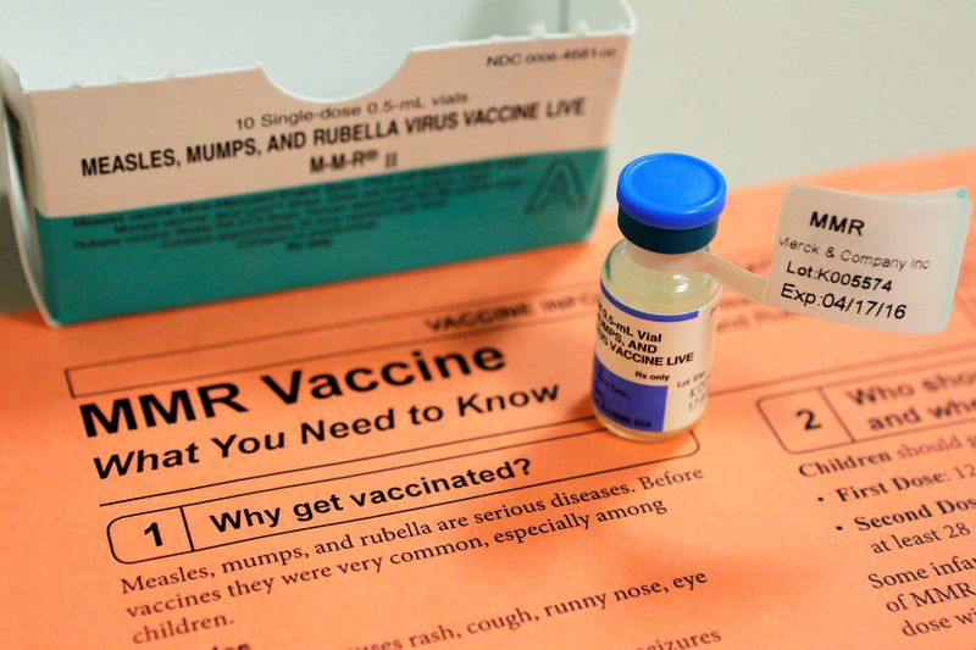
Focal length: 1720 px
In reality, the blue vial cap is 15 millimetres wide.
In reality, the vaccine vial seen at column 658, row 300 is 17 millimetres wide.
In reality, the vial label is 17 millimetres wide.
